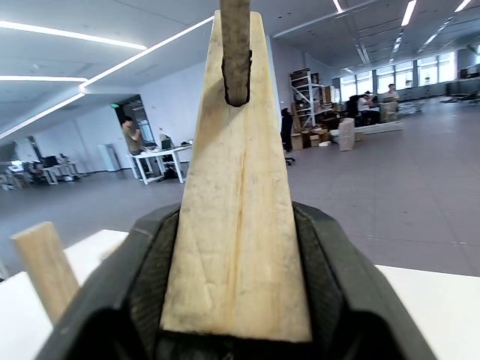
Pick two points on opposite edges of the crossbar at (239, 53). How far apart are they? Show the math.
True size ≈ 1.1 cm
Opposite edges: (222, 53), (250, 53)
Size in pixels = 250 - 222 = 28 px
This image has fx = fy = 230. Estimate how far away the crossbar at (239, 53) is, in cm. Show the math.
Distance from the camera = focal length * true size / size in pixels = 230 * 1.1 / 28 = 9.0 cm
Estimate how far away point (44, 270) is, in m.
0.231
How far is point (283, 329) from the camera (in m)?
0.063
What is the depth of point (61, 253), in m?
0.247
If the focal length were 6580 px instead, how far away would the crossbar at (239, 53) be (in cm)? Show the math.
Distance from the camera = focal length * true size / size in pixels = 6580 * 1.1 / 28 = 258.5 cm
